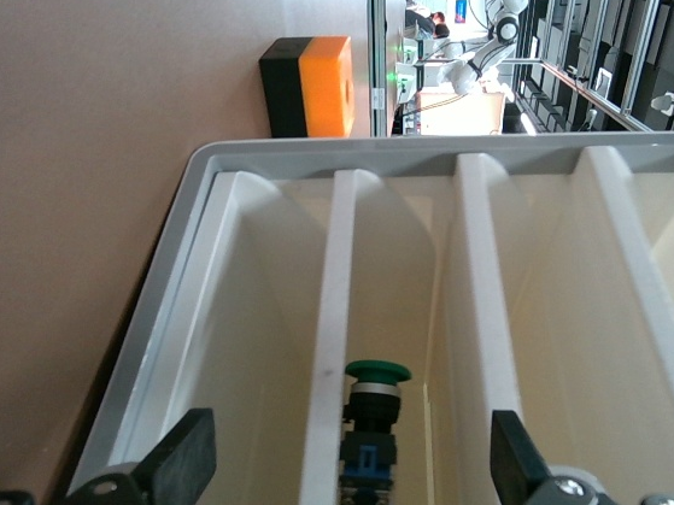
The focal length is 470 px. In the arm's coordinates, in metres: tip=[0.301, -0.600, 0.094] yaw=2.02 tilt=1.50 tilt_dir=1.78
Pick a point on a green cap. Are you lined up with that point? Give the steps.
Green cap: at (369, 371)
Spot straight below the gripper: (353, 436)
Offset right in the picture ≈ 0.088 m
Offset up in the picture ≈ -0.030 m (measured parallel to the ground, though from here the point appears above the landing spot)
Picture right, in the arm's axes = (cos(yaw), sin(yaw)) = (cos(2.02), sin(2.02)) = (-0.434, 0.901)
Picture up, in the arm's axes = (-sin(yaw), cos(yaw)) = (-0.901, -0.434)
Move = offset right × picture right + offset up × picture up = 0.088 × (-0.434, 0.901) + (-0.030) × (-0.901, -0.434) = (-0.011, 0.092) m
Goal = tip + move = (0.301, -0.600) + (-0.011, 0.092) = (0.290, -0.508) m
Distance to move = √((-0.011)² + 0.092²) = 0.093 m
Lined up (within 0.02 m)? 0.093 ≥ 0.02, so no
